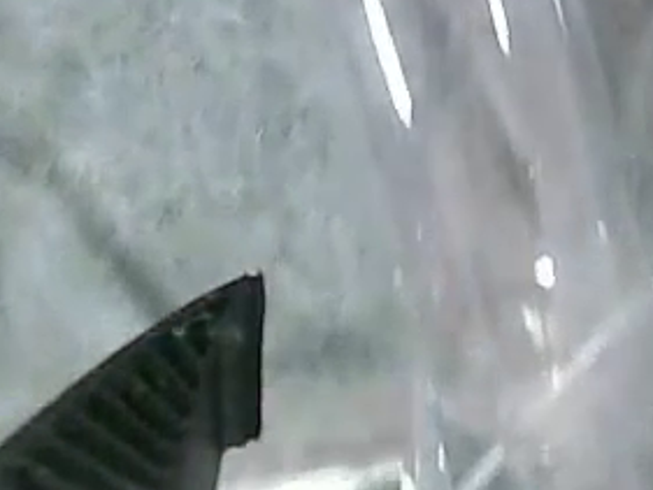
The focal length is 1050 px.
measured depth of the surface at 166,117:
18.2cm
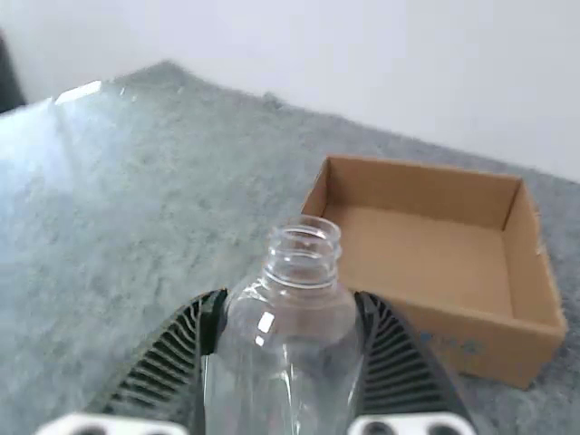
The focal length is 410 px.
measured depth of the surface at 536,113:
42.4cm
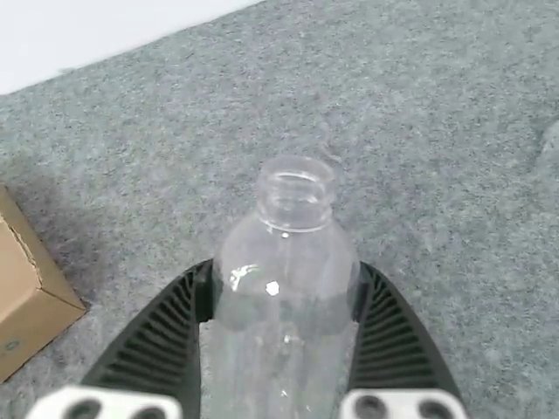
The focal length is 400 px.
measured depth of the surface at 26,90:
38.4cm
